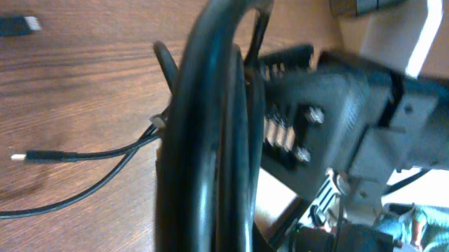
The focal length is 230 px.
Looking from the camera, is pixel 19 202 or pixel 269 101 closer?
pixel 269 101

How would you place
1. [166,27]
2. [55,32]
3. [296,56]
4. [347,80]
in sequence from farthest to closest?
1. [166,27]
2. [55,32]
3. [296,56]
4. [347,80]

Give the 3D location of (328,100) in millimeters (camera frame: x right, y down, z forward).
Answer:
(43, -11, 95)

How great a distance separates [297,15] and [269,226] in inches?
18.50

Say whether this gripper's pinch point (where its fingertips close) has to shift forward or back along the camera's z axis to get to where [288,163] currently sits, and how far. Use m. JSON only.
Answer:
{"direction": "forward", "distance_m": 0.021}

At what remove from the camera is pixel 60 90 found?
8.26 inches

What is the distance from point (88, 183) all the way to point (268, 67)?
7.80 inches

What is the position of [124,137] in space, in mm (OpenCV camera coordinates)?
(-109, 12, 246)

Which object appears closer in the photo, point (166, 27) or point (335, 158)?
point (335, 158)

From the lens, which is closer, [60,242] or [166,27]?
[60,242]

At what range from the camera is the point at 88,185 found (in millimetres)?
219

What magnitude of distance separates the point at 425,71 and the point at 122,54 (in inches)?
29.35

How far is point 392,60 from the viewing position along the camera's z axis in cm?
12.1

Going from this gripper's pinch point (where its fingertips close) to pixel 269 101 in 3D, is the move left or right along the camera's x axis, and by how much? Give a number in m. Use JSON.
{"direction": "right", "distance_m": 0.022}

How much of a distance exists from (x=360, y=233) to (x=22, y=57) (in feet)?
1.462

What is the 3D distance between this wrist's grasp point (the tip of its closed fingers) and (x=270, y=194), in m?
0.336

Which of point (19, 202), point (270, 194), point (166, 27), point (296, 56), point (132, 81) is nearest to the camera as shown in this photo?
point (296, 56)

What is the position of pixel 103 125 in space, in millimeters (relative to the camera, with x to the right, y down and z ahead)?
(-125, -1, 232)

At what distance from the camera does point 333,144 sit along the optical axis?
0.101m

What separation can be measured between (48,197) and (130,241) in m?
0.091

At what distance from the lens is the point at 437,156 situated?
0.122 metres

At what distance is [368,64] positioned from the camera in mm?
105

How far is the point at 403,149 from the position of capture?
10.0 cm

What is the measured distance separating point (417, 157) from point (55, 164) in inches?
10.62

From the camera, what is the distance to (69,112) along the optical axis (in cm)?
21.3

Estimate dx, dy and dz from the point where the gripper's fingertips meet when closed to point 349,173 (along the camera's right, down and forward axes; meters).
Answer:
(0.059, -0.012, 0.011)

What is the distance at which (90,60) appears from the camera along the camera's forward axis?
229 millimetres
